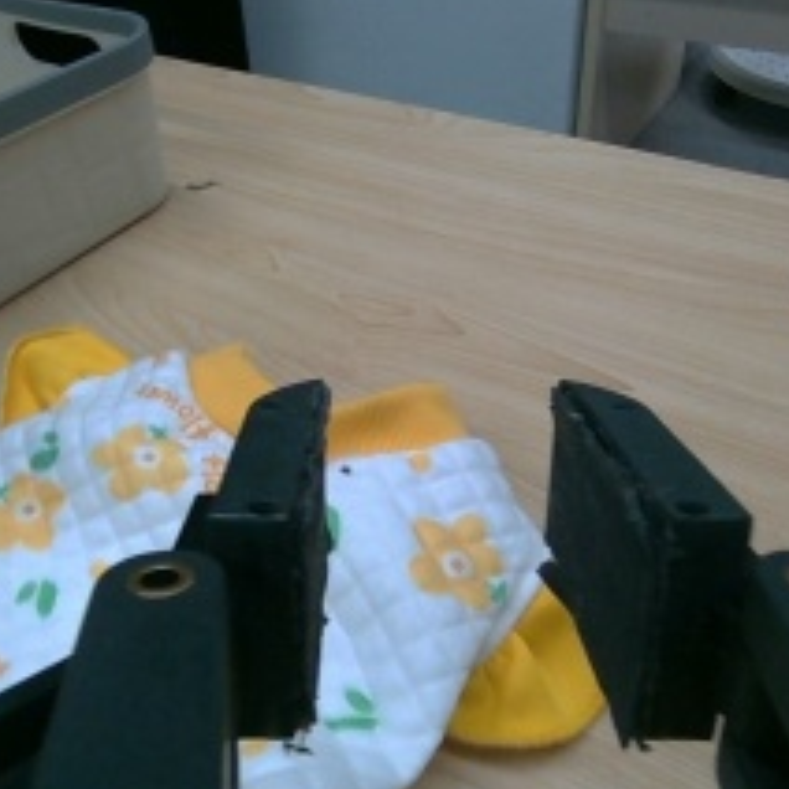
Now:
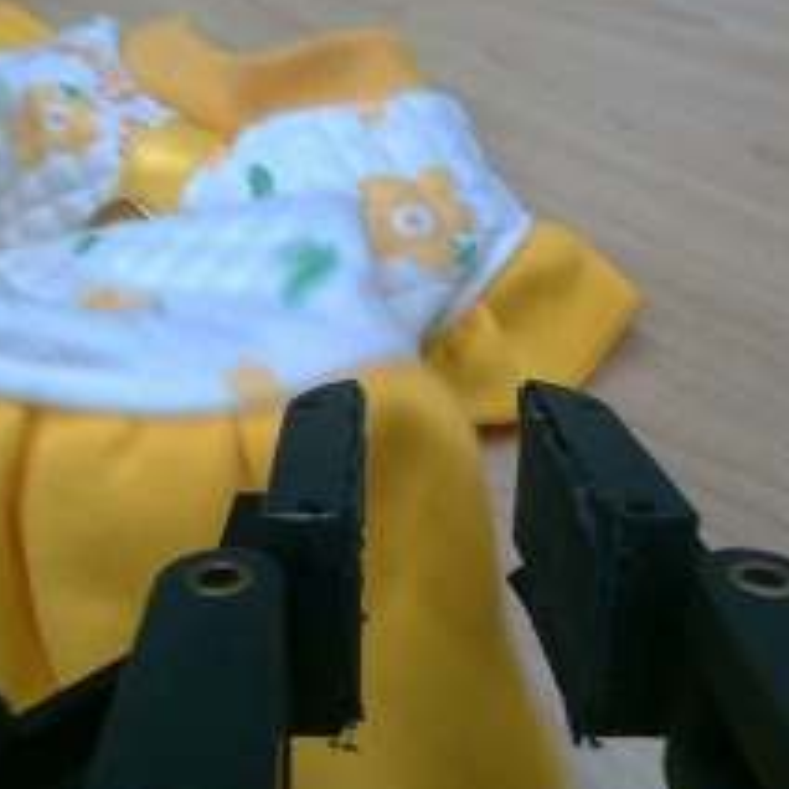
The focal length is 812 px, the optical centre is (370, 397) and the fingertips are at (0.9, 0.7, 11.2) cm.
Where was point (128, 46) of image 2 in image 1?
[195, 376]
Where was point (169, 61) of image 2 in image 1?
[232, 391]
